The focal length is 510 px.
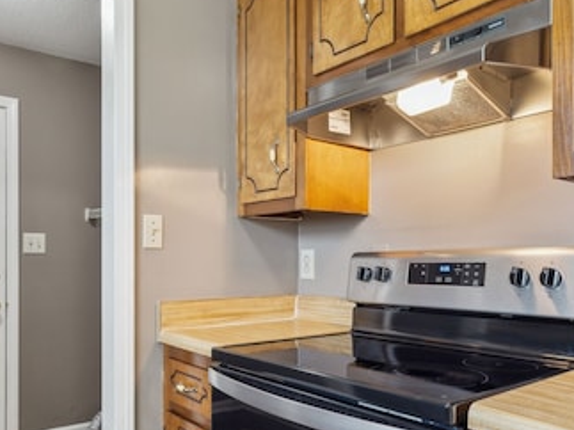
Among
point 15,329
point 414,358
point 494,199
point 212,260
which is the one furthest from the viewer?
point 15,329

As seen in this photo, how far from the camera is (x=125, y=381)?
1597 millimetres

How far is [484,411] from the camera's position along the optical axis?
78cm

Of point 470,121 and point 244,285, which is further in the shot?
point 244,285

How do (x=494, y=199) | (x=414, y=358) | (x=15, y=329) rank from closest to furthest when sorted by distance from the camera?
(x=414, y=358) < (x=494, y=199) < (x=15, y=329)

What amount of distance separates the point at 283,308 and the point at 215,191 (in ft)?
1.81

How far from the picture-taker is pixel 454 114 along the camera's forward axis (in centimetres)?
155

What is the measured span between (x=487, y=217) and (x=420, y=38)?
1.78 ft

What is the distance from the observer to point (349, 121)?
5.69 ft

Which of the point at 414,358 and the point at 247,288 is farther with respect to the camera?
the point at 247,288

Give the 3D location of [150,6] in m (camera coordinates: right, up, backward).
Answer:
(-0.46, 0.70, -1.81)

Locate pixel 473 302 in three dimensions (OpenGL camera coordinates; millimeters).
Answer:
(499, -240, -1351)

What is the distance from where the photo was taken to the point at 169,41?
184cm

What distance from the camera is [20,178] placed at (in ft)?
9.85

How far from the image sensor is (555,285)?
47.4 inches

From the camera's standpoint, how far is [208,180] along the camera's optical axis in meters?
1.89

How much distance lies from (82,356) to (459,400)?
112 inches

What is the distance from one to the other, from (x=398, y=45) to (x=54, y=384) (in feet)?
9.10

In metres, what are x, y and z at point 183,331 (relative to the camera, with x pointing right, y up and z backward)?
(-0.34, -0.39, -1.66)

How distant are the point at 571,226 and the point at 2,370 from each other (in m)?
2.95

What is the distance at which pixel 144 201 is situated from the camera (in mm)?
1713

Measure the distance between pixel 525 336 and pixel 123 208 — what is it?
123 centimetres

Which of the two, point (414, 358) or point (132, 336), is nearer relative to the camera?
point (414, 358)
